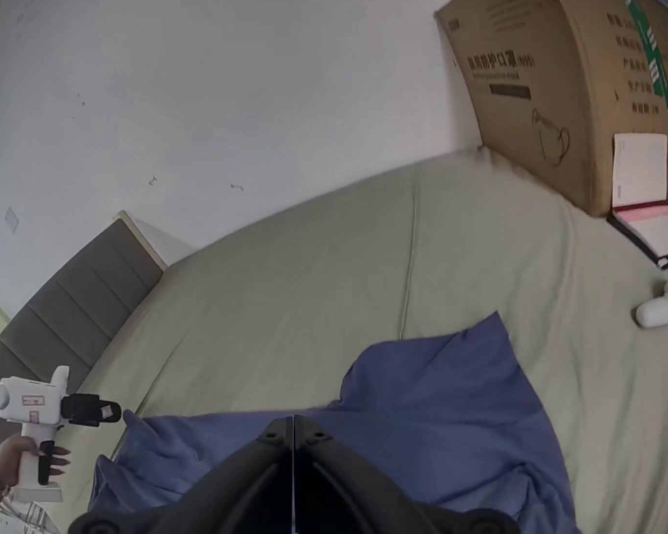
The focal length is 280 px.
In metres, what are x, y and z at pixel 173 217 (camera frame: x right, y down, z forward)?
(-0.713, -0.247, 1.098)

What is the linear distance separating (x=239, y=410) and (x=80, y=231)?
1587mm

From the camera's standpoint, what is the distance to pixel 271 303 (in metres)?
0.534

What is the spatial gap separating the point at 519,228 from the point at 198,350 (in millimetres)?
661

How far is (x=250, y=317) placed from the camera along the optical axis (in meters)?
0.522

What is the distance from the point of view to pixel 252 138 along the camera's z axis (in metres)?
0.918

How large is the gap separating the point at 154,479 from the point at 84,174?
142.7 cm

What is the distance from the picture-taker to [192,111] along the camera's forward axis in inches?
33.37

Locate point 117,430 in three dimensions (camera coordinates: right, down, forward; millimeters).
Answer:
(-436, 326, 370)

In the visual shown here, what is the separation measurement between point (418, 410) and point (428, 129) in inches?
36.28

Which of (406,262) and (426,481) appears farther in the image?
(406,262)

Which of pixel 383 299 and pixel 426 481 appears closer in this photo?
pixel 426 481

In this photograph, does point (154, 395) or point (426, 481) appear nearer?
point (426, 481)

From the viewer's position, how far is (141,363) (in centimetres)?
55.1

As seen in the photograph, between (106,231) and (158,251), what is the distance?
30.1 cm

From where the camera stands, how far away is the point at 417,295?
40.1 cm

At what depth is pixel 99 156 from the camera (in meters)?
0.904

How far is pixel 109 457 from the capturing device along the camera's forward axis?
31.0 centimetres

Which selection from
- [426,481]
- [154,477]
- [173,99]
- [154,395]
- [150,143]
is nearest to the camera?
[426,481]

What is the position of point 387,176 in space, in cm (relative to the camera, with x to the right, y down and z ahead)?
(18.6, -30.6, 90.4)

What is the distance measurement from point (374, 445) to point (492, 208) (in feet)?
1.641

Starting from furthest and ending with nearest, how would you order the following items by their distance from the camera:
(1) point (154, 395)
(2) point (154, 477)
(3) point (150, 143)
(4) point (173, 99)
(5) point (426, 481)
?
1. (3) point (150, 143)
2. (4) point (173, 99)
3. (1) point (154, 395)
4. (2) point (154, 477)
5. (5) point (426, 481)

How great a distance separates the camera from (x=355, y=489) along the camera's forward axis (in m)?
0.056
